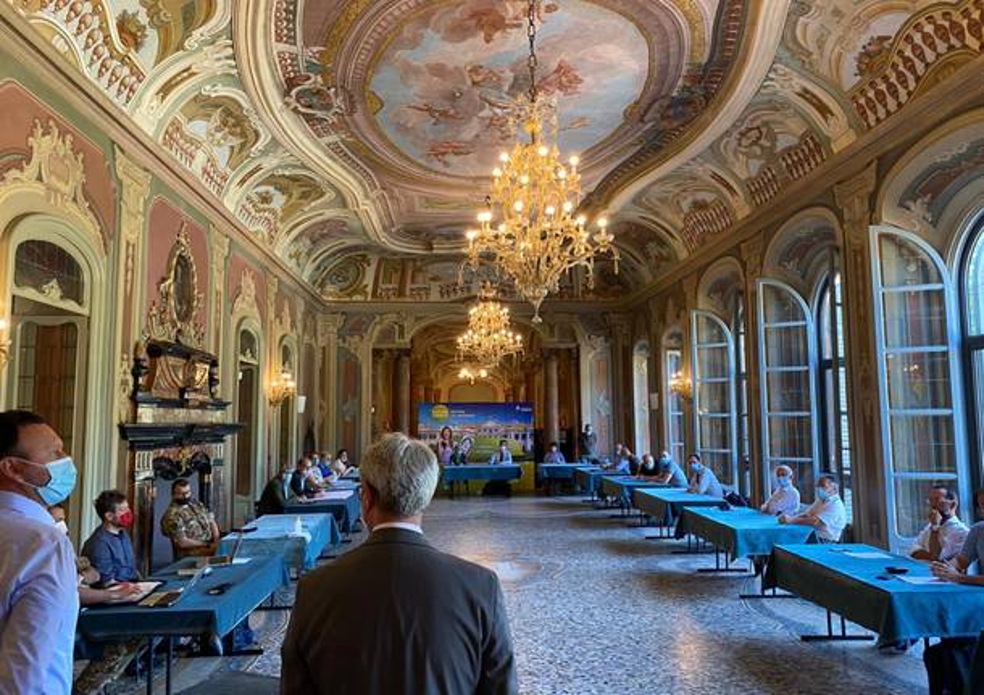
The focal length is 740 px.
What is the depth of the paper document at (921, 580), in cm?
460.2
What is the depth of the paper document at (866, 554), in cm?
557.6
